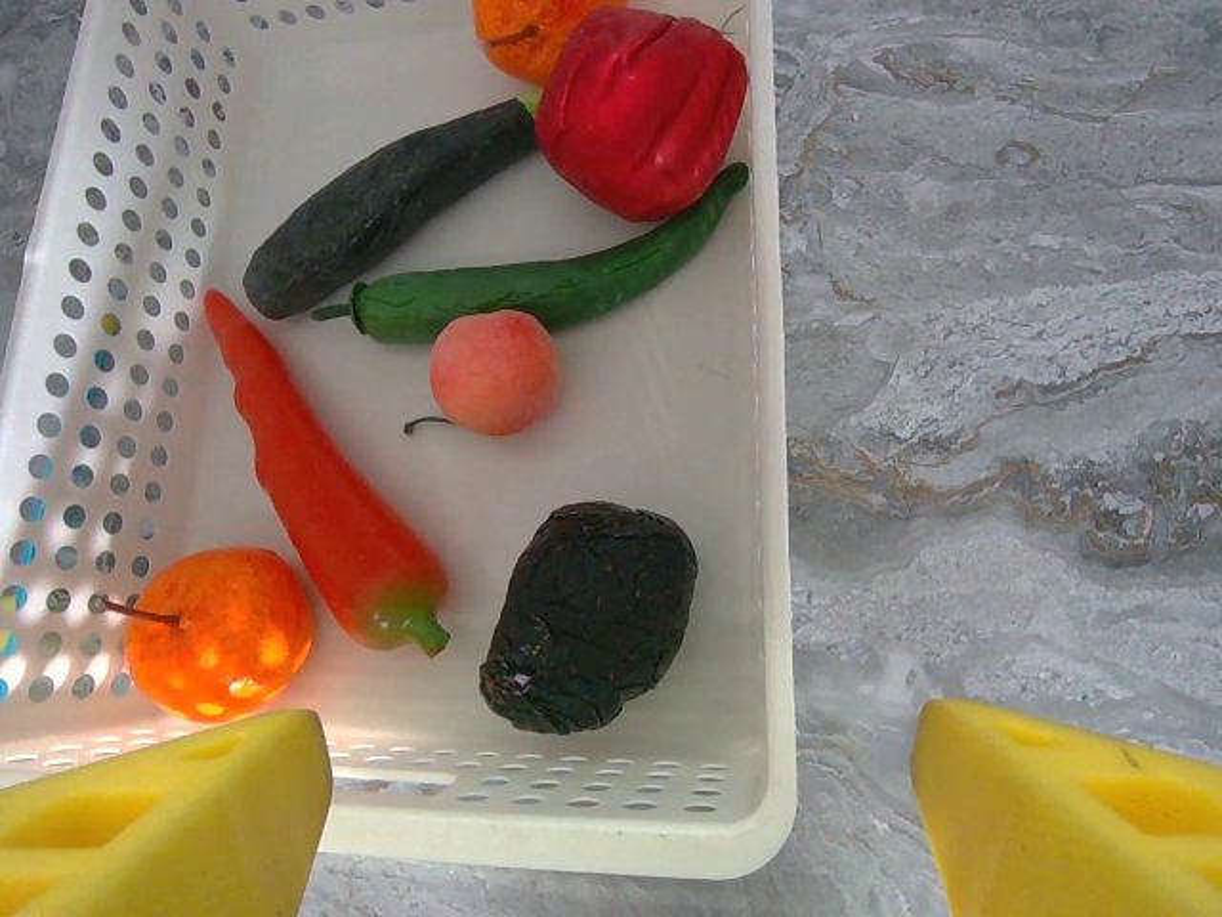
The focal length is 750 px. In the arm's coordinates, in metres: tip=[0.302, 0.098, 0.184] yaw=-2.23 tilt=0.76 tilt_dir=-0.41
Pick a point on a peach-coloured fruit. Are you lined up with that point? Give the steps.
Peach-coloured fruit: pixel (493, 371)
Going straight down, the gripper lands at: (733, 704)
Offset right in the image ≈ -0.069 m
Offset up in the image ≈ 0.109 m
Image right, in the arm's axes = (cos(yaw), sin(yaw)) = (cos(-2.23), sin(-2.23)) = (-0.612, -0.790)
Image up, in the arm's axes = (-sin(yaw), cos(yaw)) = (0.790, -0.612)
Move = offset right × image right + offset up × image up = -0.069 × (-0.612, -0.790) + 0.109 × (0.790, -0.612) = (0.128, -0.012) m
Goal = tip + move = (0.302, 0.098) + (0.128, -0.012) = (0.430, 0.086) m
Distance to move = √(0.128² + (-0.012)²) = 0.129 m
Lined up (within 0.02 m)? 0.129 ≥ 0.02, so no
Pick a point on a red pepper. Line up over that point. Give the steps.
Red pepper: pixel (640, 109)
Going straight down, the gripper lands at: (733, 704)
Offset right in the image ≈ -0.011 m
Offset up in the image ≈ 0.181 m
Image right, in the arm's axes = (cos(yaw), sin(yaw)) = (cos(-2.23), sin(-2.23)) = (-0.612, -0.790)
Image up, in the arm's axes = (-sin(yaw), cos(yaw)) = (0.790, -0.612)
Move = offset right × image right + offset up × image up = -0.011 × (-0.612, -0.790) + 0.181 × (0.790, -0.612) = (0.150, -0.102) m
Goal = tip + move = (0.302, 0.098) + (0.150, -0.102) = (0.452, -0.004) m
Distance to move = √(0.150² + (-0.102)²) = 0.181 m
Lined up already (within 0.02 m)? 0.181 ≥ 0.02, so no
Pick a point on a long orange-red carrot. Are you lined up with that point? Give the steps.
Long orange-red carrot: pixel (314, 478)
Going straight down, the gripper lands at: (733, 704)
Offset right in the image ≈ -0.144 m
Offset up in the image ≈ 0.080 m
Image right, in the arm's axes = (cos(yaw), sin(yaw)) = (cos(-2.23), sin(-2.23)) = (-0.612, -0.790)
Image up, in the arm's axes = (-sin(yaw), cos(yaw)) = (0.790, -0.612)
Move = offset right × image right + offset up × image up = -0.144 × (-0.612, -0.790) + 0.080 × (0.790, -0.612) = (0.151, 0.065) m
Goal = tip + move = (0.302, 0.098) + (0.151, 0.065) = (0.453, 0.163) m
Distance to move = √(0.151² + 0.065²) = 0.164 m
Lined up (within 0.02 m)? 0.164 ≥ 0.02, so no
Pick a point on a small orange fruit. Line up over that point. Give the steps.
Small orange fruit: pixel (226, 631)
Going straight down, the gripper lands at: (733, 704)
Offset right in the image ≈ -0.163 m
Offset up in the image ≈ 0.026 m
Image right, in the arm's axes = (cos(yaw), sin(yaw)) = (cos(-2.23), sin(-2.23)) = (-0.612, -0.790)
Image up, in the arm's axes = (-sin(yaw), cos(yaw)) = (0.790, -0.612)
Move = offset right × image right + offset up × image up = -0.163 × (-0.612, -0.790) + 0.026 × (0.790, -0.612) = (0.120, 0.113) m
Goal = tip + move = (0.302, 0.098) + (0.120, 0.113) = (0.422, 0.211) m
Distance to move = √(0.120² + 0.113²) = 0.165 m
Lined up already (within 0.02 m)? 0.165 ≥ 0.02, so no
